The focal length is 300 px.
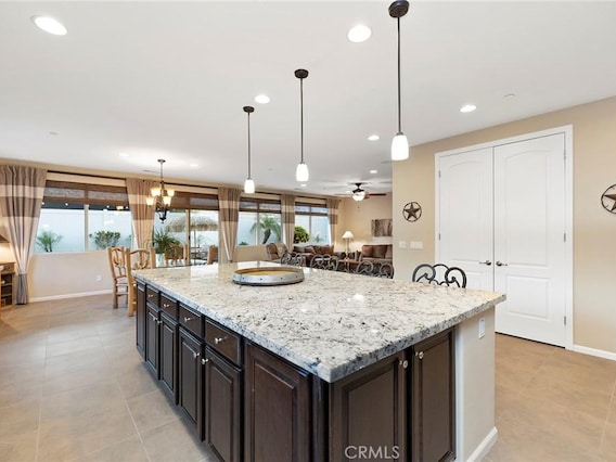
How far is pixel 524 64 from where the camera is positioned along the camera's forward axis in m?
2.38

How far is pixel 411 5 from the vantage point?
1.77 meters

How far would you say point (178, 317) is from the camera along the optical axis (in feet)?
6.76

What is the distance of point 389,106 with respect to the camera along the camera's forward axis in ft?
10.5

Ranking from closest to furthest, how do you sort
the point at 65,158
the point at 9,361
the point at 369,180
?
the point at 9,361 < the point at 65,158 < the point at 369,180

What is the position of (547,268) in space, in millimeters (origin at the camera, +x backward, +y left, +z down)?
(-3408, -2751, 429)

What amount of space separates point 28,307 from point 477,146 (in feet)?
24.9

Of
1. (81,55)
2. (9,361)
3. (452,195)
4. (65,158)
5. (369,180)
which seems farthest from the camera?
(369,180)

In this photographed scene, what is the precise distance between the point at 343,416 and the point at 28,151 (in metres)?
6.20

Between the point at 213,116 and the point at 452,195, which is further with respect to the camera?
the point at 452,195

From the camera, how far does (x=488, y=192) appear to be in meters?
3.83

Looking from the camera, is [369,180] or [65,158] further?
[369,180]

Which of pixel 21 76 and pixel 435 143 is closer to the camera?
pixel 21 76

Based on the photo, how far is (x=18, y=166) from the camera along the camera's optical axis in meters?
5.40

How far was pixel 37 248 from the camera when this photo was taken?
5.78 metres

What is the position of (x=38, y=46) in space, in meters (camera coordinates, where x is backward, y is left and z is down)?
(-2.13, 1.90, -1.31)

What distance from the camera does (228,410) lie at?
1.49 m

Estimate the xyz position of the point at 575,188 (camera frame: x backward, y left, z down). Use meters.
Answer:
(-3.20, -2.89, -0.46)

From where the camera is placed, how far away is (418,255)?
4606 mm

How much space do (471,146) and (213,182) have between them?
6.05 m

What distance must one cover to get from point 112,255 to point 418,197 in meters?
5.16

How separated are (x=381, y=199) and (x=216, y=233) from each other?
17.9 ft

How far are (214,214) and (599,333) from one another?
7.64 meters
